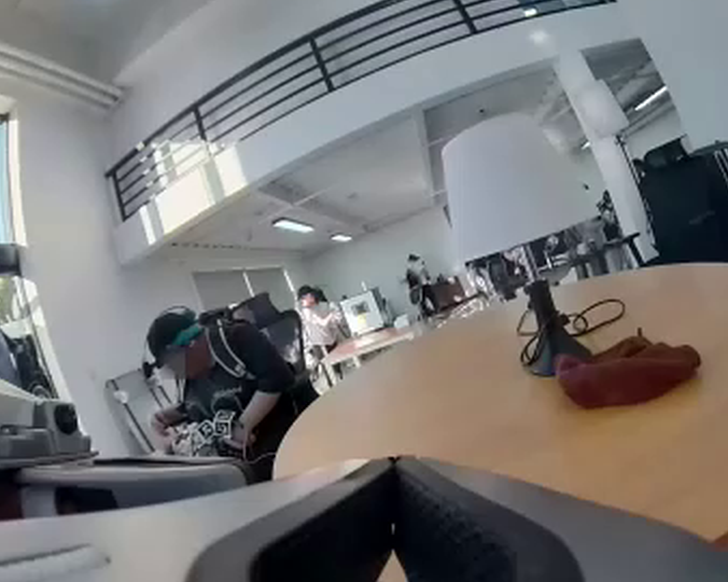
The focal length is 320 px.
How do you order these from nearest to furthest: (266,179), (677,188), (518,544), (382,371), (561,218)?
(518,544)
(561,218)
(382,371)
(677,188)
(266,179)

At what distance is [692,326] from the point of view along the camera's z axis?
32.6 centimetres

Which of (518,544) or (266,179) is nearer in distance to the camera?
(518,544)

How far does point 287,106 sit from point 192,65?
140.8 centimetres

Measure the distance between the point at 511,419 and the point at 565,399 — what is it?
7.2 centimetres

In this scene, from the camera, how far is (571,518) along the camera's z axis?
57 millimetres

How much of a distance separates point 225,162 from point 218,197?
352 millimetres

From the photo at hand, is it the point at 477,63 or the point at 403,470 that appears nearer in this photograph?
the point at 403,470

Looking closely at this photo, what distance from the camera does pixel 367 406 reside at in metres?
0.609

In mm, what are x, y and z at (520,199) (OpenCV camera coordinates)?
(181, -109, 347)

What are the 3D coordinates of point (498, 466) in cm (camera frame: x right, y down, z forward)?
(13.4, 17.9, 28.7)

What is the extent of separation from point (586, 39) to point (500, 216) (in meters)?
3.320

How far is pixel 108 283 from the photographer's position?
128.18 inches

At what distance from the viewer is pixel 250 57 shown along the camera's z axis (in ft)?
9.773

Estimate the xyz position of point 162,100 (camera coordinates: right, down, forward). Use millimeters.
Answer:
(-2410, -2236, 3278)

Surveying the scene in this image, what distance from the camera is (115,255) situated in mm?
3435

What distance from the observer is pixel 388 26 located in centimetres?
270.7

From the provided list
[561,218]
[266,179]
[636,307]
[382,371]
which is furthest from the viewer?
[266,179]

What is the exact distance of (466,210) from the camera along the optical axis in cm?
40.2

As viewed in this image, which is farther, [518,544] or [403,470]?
[403,470]

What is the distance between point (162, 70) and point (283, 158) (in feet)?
7.323

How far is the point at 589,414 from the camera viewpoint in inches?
11.41

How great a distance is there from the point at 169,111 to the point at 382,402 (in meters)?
4.210
